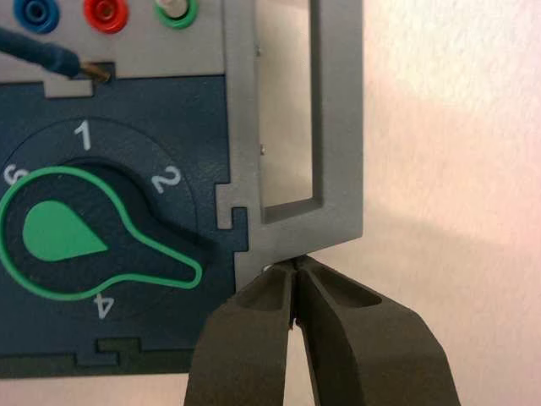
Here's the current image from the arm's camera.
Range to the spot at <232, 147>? About 0.121 meters from the camera.
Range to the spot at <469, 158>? About 0.203 meters from the camera.
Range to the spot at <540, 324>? About 0.217 meters from the camera.
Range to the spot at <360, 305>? About 0.091 meters from the camera.
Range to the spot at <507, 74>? About 0.196 meters from the camera.
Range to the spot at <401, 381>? About 0.070 meters from the camera.
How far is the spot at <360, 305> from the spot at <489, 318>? Just about 0.174 meters.
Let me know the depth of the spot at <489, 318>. Approximately 0.217 meters.
